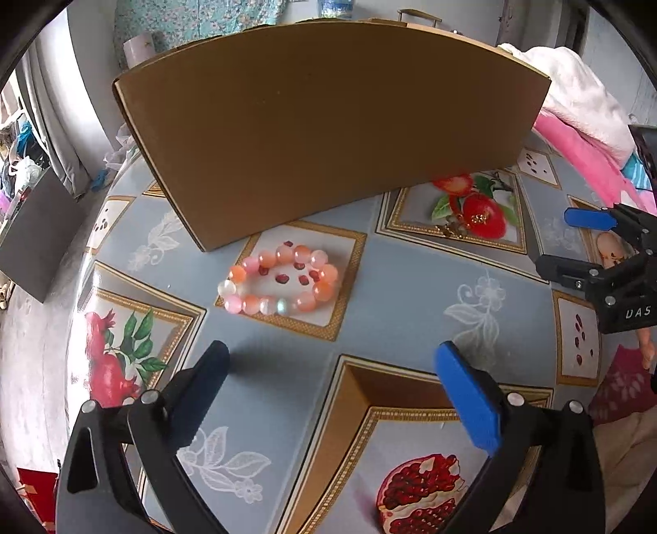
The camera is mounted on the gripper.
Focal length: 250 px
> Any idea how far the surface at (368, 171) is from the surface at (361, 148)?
Looks like 0.8 inches.
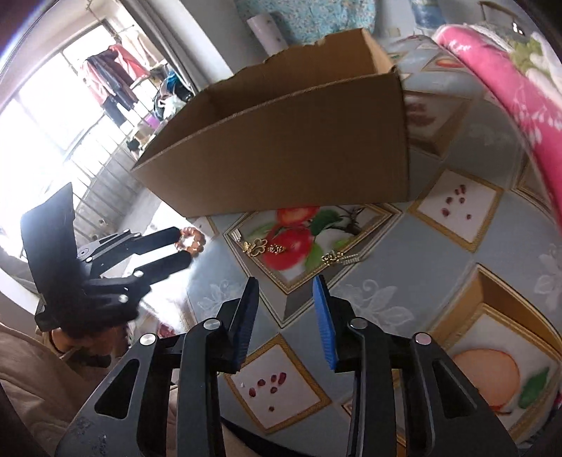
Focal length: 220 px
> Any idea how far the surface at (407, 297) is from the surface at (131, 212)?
Looks like 102.5 inches.
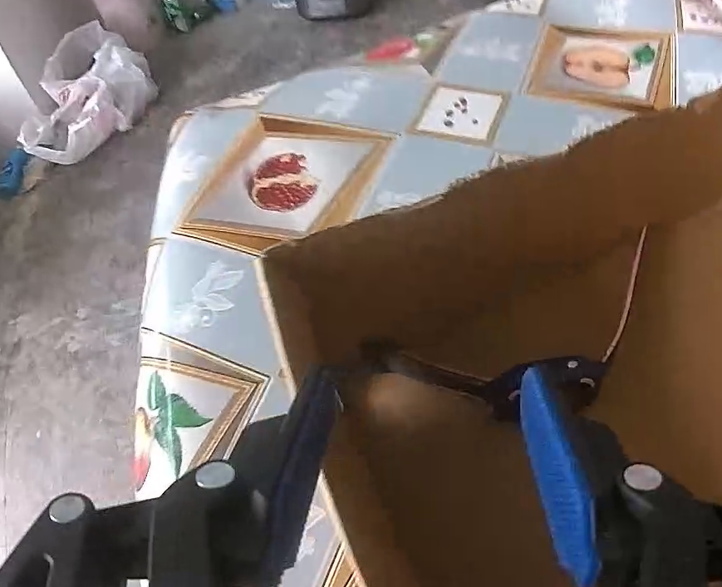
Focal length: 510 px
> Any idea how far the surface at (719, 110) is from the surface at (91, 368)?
Looks like 41.5 inches.
